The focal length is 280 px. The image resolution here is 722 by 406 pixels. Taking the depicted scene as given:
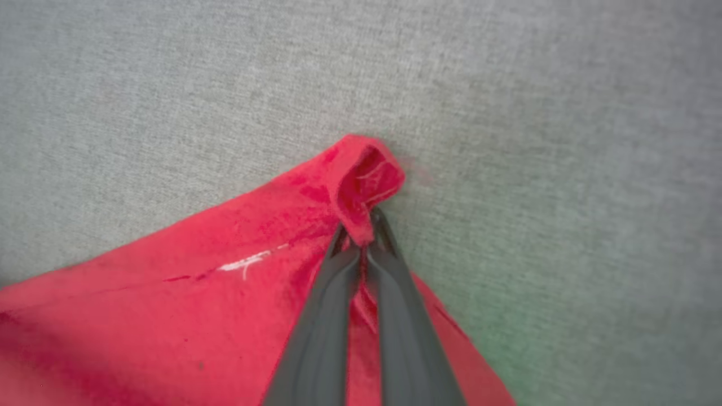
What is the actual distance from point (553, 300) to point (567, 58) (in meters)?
0.08

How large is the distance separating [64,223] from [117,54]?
8.4 centimetres

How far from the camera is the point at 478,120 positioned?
0.09 m

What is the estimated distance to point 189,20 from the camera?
0.11 metres

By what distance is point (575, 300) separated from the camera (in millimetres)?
86

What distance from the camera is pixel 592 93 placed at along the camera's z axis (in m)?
0.09

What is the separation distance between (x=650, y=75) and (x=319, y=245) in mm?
121

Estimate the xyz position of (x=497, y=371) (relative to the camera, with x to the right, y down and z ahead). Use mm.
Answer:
(47, 59, 91)

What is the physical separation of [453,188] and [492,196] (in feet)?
0.04

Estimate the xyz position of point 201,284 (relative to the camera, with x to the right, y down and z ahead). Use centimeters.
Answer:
(-6.3, 3.5, 10.9)

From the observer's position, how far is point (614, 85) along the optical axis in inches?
3.32

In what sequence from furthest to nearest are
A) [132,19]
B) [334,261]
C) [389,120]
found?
[132,19], [389,120], [334,261]

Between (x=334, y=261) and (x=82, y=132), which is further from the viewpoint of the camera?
(x=82, y=132)

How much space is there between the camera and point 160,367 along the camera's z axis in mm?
113

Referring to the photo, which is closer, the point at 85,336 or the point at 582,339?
the point at 582,339

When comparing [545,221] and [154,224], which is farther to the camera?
[154,224]

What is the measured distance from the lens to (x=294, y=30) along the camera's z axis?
0.10 m

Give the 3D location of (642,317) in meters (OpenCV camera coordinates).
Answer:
(0.091, 0.039, 0.083)

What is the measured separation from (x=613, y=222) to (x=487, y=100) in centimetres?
5.6

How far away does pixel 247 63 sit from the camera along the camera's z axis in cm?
10.7

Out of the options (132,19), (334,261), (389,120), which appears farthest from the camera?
(132,19)

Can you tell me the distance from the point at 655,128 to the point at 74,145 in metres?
0.23

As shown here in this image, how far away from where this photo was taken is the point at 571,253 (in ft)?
0.28
